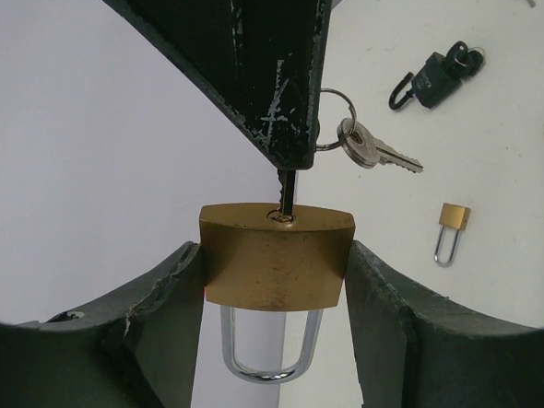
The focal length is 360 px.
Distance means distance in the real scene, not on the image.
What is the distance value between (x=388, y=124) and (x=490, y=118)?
16.3 centimetres

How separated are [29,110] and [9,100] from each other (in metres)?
0.03

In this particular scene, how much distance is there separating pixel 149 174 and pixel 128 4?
1.963 ft

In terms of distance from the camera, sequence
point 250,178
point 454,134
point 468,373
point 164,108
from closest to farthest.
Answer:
point 468,373
point 454,134
point 164,108
point 250,178

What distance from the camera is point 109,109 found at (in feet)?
2.10

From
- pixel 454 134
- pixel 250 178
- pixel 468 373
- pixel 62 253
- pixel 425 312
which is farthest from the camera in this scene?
pixel 250 178

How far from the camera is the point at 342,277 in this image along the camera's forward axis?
0.457 feet

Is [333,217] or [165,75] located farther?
[165,75]

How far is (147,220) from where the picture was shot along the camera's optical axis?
0.64 m

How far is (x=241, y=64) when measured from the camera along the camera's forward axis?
10.1 centimetres

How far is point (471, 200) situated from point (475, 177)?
27 mm

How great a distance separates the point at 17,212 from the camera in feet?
1.84

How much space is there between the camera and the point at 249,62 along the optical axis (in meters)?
0.10

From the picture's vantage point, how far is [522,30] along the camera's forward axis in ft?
1.27

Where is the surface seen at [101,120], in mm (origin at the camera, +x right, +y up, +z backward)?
(-297, 146, -632)

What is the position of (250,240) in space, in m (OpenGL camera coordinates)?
(-0.008, -0.013, -0.128)

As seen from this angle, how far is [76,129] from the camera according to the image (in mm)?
611

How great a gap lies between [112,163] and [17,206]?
0.16 metres

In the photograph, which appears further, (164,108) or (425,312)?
(164,108)

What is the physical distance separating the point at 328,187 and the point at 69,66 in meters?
0.50

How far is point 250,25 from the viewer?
9.5 cm

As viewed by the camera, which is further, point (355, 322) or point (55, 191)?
point (55, 191)

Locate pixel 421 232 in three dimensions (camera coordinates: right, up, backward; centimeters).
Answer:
(19.0, -3.6, -45.6)
